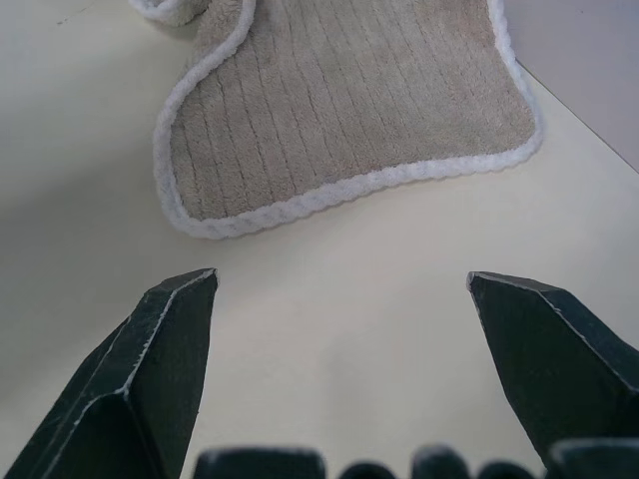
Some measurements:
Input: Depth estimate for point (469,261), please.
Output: About 20.5 centimetres
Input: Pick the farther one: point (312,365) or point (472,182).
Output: Point (472,182)
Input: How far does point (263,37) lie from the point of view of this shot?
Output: About 22.4 centimetres
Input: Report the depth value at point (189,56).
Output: About 22.2 centimetres
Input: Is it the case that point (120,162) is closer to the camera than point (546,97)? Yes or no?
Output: Yes
